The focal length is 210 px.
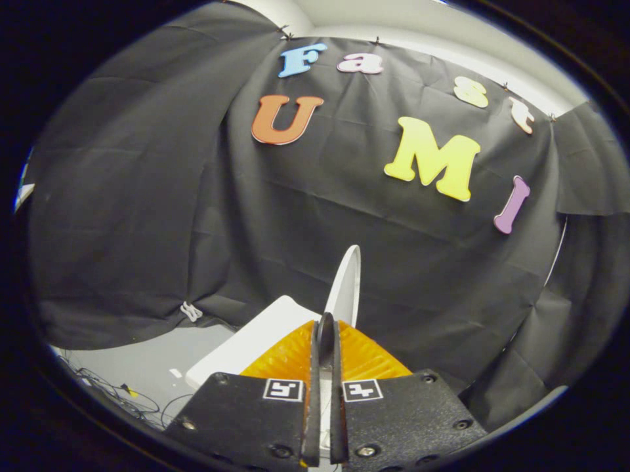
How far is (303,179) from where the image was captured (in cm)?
96.1

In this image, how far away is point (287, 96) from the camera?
0.900m

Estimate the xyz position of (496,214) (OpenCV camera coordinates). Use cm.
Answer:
(82.4, -12.1, 69.4)

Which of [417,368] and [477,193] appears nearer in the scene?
[477,193]

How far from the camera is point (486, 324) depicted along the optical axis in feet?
2.359

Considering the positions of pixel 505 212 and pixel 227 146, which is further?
pixel 227 146

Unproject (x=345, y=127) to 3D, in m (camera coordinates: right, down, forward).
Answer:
(0.133, -0.583, 0.858)

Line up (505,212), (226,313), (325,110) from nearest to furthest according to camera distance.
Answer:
(505,212) < (325,110) < (226,313)

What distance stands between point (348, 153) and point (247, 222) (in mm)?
629

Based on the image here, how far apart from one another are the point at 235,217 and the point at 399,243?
2.794 ft

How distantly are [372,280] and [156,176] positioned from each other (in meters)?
1.156

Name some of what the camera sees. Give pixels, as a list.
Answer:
- toilet (252, 344)

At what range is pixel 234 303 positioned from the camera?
1157 mm

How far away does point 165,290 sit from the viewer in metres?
0.926

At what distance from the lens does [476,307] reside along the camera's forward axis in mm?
771

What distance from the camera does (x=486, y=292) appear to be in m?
0.748

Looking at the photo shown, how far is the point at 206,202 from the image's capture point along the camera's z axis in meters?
1.063

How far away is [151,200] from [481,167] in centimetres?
150.6
